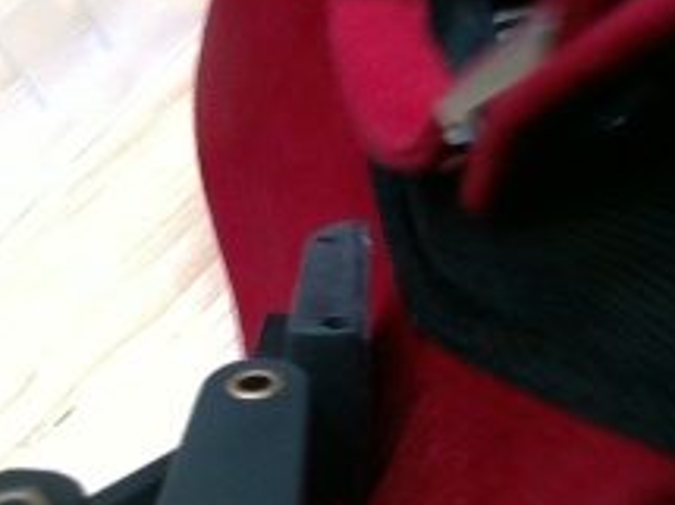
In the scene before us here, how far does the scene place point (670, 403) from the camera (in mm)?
56

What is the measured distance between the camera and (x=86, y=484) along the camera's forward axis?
0.719ft

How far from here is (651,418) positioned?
0.057 metres

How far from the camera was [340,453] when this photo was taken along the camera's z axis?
8.3 cm

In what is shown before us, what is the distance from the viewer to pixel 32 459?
0.222 metres

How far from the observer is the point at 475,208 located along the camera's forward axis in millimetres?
97

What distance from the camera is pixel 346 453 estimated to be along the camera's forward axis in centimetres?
8.3
